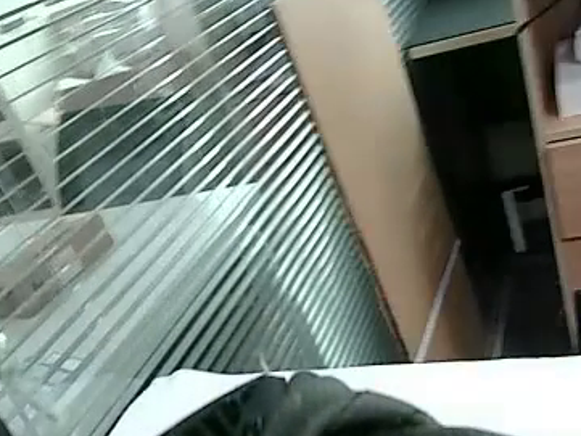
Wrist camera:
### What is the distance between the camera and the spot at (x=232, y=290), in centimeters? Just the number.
105

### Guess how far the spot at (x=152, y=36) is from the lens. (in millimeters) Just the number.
983

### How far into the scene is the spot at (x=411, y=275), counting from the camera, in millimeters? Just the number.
1615

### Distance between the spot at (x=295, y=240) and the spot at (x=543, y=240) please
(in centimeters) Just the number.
121

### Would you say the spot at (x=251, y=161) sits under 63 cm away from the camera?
no

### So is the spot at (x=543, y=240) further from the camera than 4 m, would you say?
no

